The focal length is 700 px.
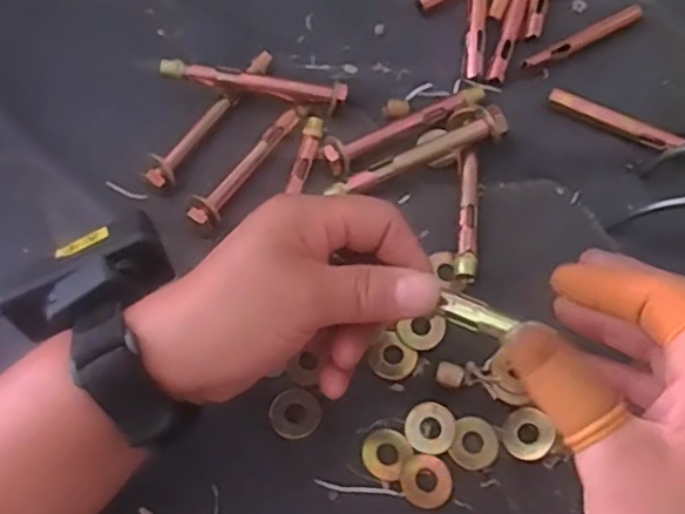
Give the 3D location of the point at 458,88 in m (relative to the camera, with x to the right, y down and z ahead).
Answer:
(0.068, -0.100, 0.418)

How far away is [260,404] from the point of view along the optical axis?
0.342 metres

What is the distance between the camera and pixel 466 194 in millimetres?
381

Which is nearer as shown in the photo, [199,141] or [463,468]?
[463,468]

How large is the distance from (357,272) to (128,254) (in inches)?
3.82

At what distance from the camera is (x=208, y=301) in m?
0.257

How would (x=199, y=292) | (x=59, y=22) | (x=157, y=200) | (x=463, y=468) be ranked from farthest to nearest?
(x=59, y=22) > (x=157, y=200) > (x=463, y=468) > (x=199, y=292)

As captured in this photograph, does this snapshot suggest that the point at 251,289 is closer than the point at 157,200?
Yes

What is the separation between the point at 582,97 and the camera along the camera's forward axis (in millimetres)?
411

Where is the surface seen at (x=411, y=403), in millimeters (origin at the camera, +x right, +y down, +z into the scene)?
(34, 72, 344)

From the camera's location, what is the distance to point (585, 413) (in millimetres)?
237

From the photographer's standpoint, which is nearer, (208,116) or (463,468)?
(463,468)

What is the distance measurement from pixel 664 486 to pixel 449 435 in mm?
129

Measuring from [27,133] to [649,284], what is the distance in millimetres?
336

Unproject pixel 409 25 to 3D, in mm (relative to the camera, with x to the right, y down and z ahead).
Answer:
(42, -145, 438)

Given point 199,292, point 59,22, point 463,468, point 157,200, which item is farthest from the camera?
point 59,22

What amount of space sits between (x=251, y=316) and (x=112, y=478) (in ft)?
0.302

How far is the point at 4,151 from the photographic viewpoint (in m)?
0.390

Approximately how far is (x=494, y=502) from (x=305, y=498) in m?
0.088

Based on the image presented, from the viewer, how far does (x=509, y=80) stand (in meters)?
0.420

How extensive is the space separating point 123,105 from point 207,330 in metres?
0.210

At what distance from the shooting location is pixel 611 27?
423 mm

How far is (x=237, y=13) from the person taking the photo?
43.9 centimetres
